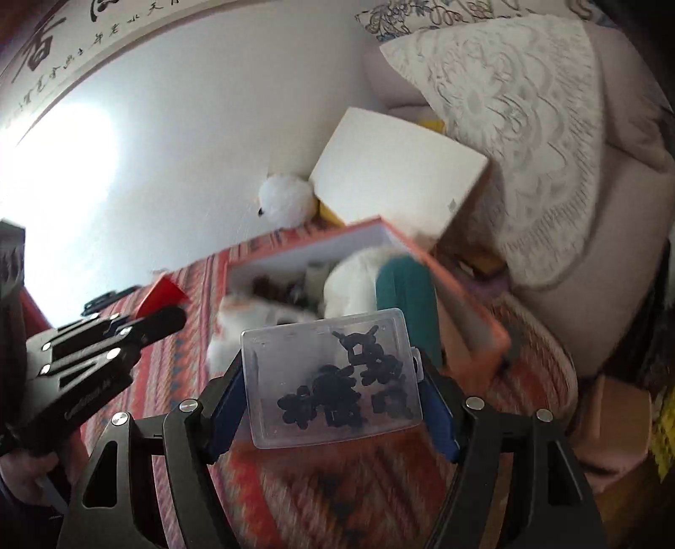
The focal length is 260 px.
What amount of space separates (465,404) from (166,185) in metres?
0.919

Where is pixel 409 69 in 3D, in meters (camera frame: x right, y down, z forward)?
(0.194, -0.539, 0.453)

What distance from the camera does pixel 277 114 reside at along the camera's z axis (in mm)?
686

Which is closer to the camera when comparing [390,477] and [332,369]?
[332,369]

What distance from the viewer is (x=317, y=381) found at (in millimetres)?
92

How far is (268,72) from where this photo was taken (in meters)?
0.592

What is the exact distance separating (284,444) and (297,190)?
78.0 cm

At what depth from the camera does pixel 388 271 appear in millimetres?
290

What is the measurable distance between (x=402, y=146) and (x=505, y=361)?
51.1 centimetres

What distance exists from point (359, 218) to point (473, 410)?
24.16 inches

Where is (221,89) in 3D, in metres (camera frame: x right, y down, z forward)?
(-0.340, -0.610, 0.577)

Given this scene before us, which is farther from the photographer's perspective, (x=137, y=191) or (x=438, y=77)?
(x=137, y=191)

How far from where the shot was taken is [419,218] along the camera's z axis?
509mm

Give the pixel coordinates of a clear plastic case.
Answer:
(331, 374)

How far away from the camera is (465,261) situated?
49.1cm

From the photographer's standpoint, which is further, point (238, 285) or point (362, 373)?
point (238, 285)

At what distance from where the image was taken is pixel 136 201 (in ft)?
2.157

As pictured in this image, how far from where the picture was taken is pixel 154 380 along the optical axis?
16.69 inches
